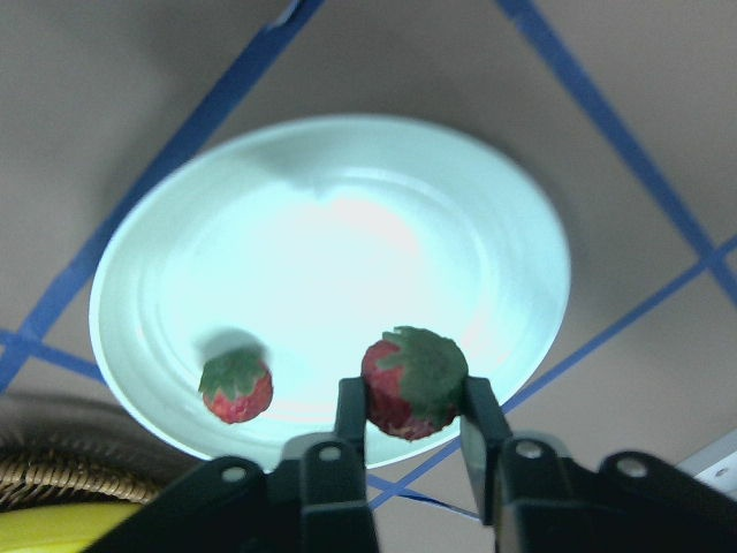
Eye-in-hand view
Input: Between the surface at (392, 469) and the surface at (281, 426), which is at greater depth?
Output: I think the surface at (392, 469).
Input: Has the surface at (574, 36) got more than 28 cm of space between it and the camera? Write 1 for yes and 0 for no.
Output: 0
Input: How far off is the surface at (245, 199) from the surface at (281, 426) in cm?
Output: About 12.9 cm, straight-line.
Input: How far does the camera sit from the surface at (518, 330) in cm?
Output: 25.9 cm.
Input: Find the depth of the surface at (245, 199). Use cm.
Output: The depth is 19.5 cm.
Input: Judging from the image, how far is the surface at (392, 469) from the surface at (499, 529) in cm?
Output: Close to 23.8 cm.
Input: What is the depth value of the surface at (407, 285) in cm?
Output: Roughly 24.1 cm.
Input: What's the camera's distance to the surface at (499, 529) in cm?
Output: I'd estimate 11.3 cm.
